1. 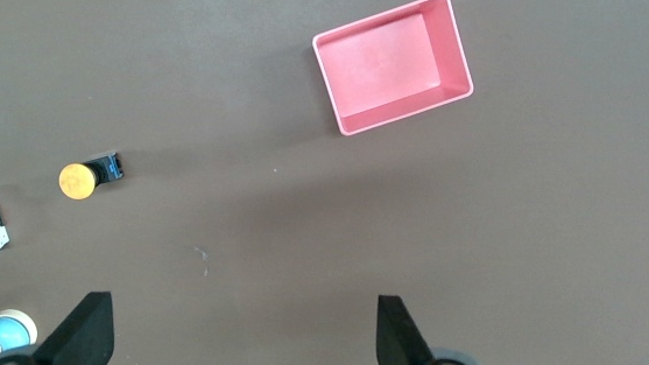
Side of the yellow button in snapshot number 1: left.
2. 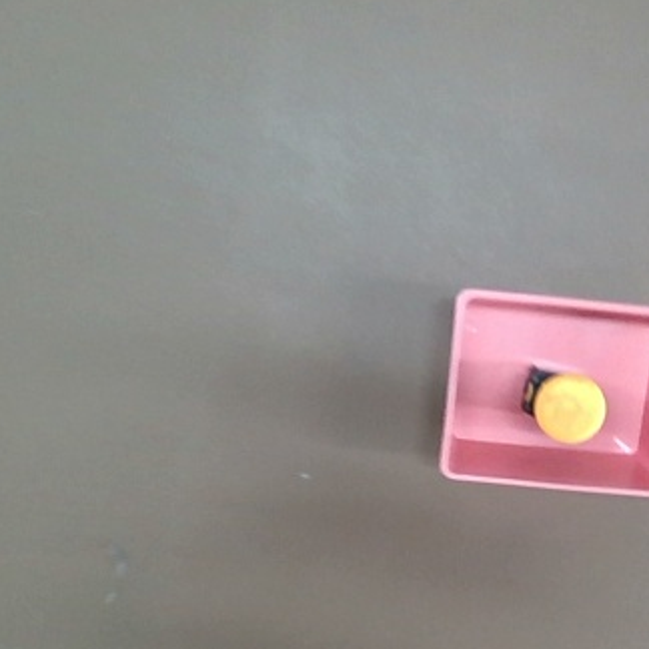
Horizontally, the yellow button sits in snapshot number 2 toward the right.
